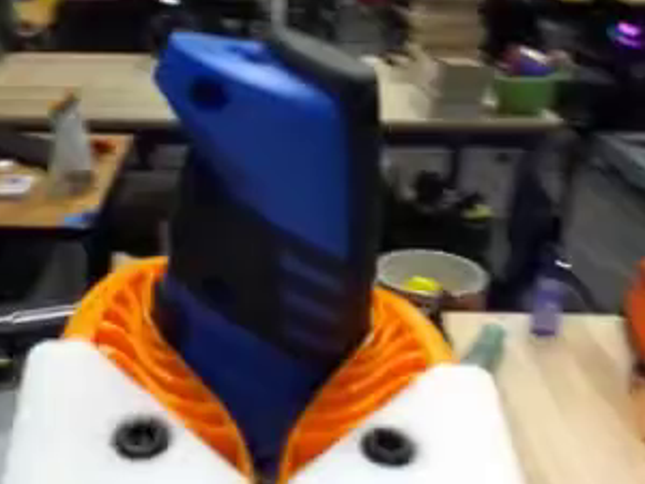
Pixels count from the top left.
- Say the depth of the spot at (x=534, y=69).
- ~2.25 metres
- Is the separation between the spot at (x=31, y=315) and the camera under 0.2 metres? Yes or no?
- no
- Does the camera see the spot at (x=495, y=254) from a shorter distance than the spot at (x=142, y=132)? Yes or no?
- no
- Which is the more distant of the spot at (x=59, y=147) and the spot at (x=450, y=310)?
- the spot at (x=59, y=147)
